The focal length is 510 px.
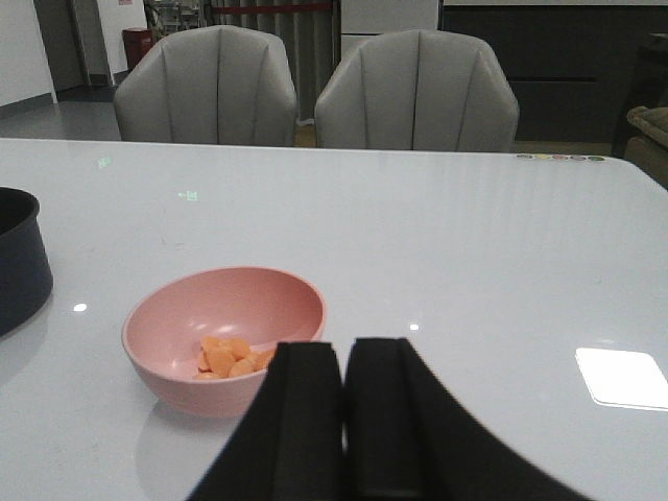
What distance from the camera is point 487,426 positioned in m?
0.337

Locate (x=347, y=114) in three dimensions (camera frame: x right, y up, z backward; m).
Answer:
(0.039, 0.303, -1.258)

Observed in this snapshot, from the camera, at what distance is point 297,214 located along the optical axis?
2.144 ft

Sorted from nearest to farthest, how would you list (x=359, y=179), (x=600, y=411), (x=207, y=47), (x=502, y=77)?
(x=600, y=411) < (x=359, y=179) < (x=502, y=77) < (x=207, y=47)

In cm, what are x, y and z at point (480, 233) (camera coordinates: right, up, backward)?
(17.4, 0.6, -59.9)

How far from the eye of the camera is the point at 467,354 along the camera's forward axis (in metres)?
0.403

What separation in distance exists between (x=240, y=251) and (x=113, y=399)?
0.756 ft

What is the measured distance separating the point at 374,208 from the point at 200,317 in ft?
1.068

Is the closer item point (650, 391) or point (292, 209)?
point (650, 391)

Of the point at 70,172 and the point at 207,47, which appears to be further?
the point at 207,47

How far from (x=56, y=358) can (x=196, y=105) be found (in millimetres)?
1105

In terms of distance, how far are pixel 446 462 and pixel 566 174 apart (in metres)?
0.791

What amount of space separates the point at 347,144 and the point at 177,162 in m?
0.528

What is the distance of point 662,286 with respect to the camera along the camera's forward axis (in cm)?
49.1

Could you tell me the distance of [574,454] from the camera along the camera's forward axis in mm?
317

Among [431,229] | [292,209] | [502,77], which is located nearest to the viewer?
[431,229]

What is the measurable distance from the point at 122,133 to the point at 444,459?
1.409m

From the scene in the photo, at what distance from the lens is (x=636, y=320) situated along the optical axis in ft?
1.450

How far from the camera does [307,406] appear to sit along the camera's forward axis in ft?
0.286

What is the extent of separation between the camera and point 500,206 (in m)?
0.670

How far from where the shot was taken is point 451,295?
477 mm

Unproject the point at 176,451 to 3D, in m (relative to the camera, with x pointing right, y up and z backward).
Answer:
(-0.095, -0.131, -0.319)

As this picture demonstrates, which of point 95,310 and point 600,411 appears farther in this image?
point 95,310
